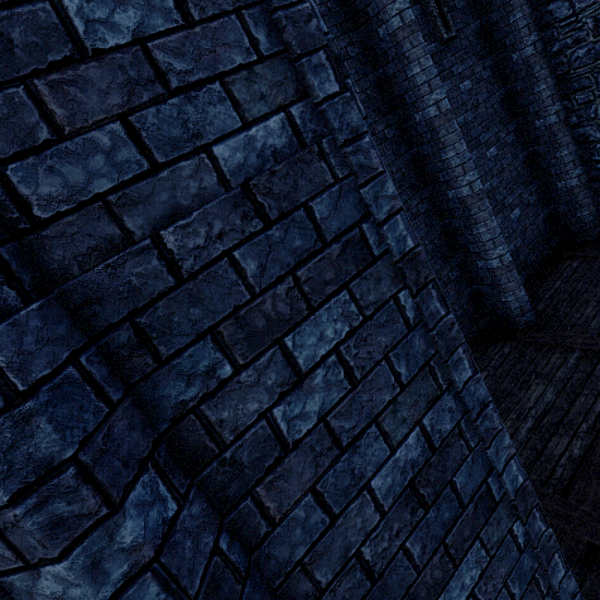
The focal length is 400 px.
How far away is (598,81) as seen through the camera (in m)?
7.63

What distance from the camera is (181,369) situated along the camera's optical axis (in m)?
1.35

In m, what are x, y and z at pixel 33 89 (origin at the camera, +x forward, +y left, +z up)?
(1.09, 0.76, 0.60)

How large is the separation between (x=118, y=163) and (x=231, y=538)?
1287 millimetres

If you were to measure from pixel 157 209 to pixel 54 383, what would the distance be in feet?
1.90

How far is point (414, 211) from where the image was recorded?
7354 millimetres

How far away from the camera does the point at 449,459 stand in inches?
79.9

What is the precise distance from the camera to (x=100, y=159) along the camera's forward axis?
1.19 meters

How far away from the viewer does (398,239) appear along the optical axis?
180cm

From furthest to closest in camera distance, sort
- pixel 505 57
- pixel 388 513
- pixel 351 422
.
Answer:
pixel 505 57, pixel 388 513, pixel 351 422

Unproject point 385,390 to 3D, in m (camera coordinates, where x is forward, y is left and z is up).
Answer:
(1.80, -0.37, -0.38)

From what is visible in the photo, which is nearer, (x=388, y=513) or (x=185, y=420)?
(x=185, y=420)

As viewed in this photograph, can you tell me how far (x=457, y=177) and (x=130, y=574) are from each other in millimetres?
7210

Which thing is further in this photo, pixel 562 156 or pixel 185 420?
pixel 562 156

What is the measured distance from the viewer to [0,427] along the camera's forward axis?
3.16 ft

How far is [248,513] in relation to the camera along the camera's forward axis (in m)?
1.50

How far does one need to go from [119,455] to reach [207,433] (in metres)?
0.31

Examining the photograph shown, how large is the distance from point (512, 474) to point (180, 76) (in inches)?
97.9

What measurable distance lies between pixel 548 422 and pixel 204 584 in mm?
6161

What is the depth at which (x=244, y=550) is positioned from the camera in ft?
4.92

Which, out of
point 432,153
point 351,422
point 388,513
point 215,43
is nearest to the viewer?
point 215,43

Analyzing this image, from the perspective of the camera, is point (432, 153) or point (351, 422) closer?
point (351, 422)

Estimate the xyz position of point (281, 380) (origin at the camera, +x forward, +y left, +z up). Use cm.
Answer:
(154, 7, -29)
